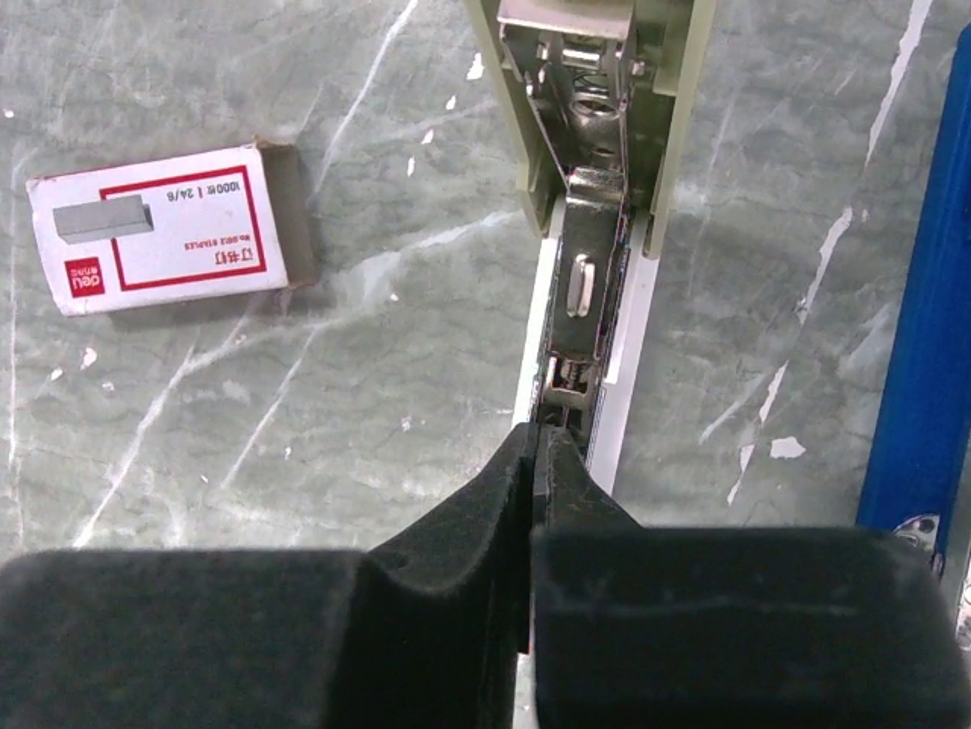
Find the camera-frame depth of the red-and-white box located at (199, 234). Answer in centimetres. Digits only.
16.9

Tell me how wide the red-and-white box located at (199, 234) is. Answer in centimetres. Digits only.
3.5

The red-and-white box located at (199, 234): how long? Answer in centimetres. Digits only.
7.2

